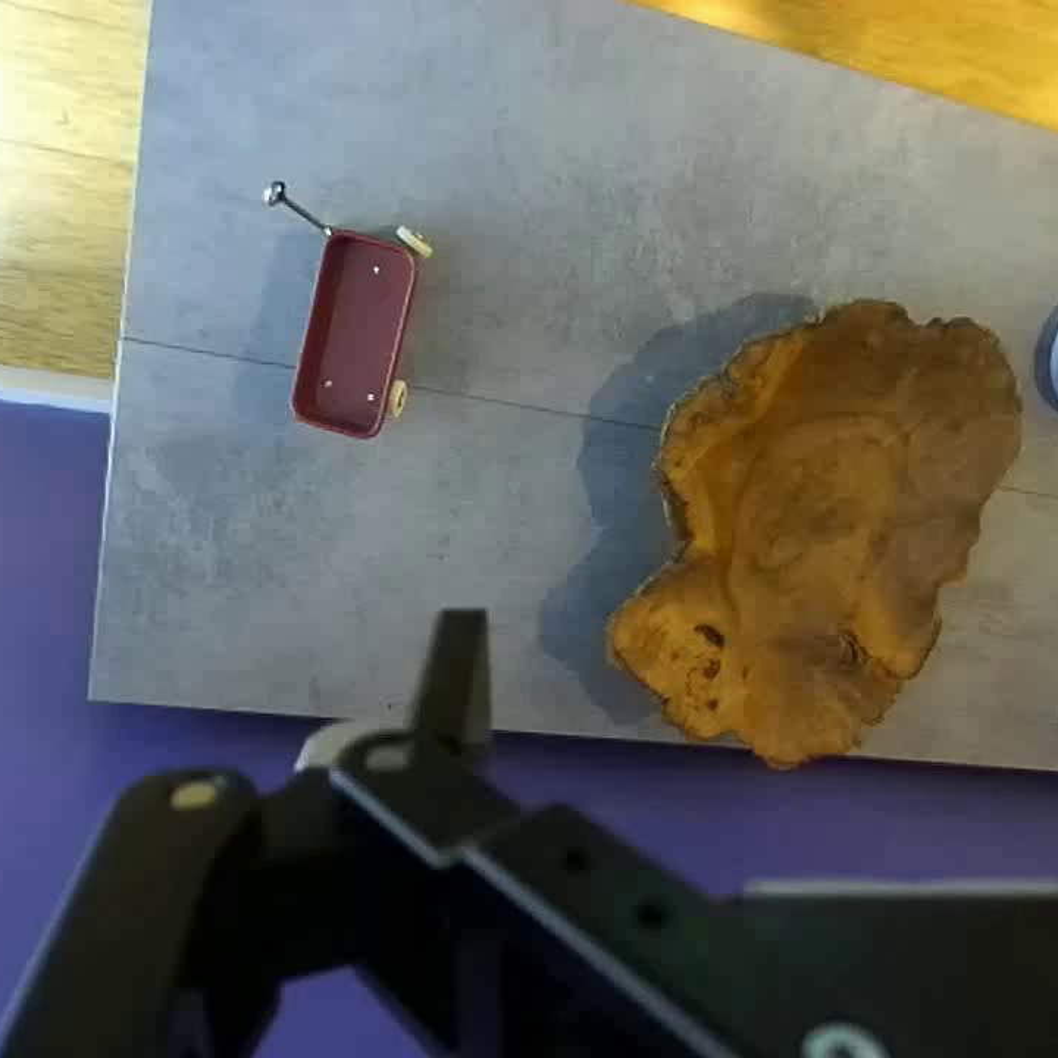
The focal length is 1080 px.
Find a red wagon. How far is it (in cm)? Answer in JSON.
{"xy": [353, 337], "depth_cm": 56.6}
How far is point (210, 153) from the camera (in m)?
0.54
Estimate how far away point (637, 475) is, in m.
0.67
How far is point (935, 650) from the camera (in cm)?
78.4
